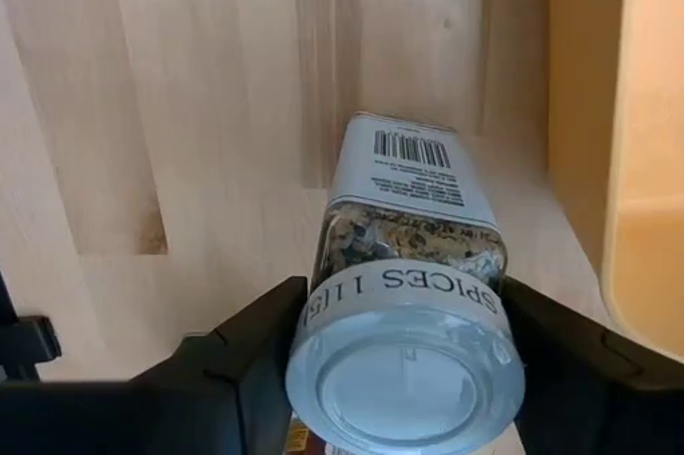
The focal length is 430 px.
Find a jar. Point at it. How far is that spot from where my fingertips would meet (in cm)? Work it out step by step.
Where the fingertips would meet: pixel (397, 290), depth ~ 10.9 cm
Jar: pixel (408, 379), depth ~ 7.8 cm
Forward = object depth - fingertip depth = 7.8 - 10.9 = -3.1 cm
Right of the fingertips ~ -0.1 cm
Down from the fingertips ~ 1.1 cm
Straight-line distance = sqrt(forward**2 + right**2 + down**2) = sqrt((-3.1)**2 + (-0.1)**2 + 1.1**2) = 3.3 cm
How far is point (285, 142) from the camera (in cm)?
18.1
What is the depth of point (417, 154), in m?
0.126
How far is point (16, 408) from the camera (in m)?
0.035
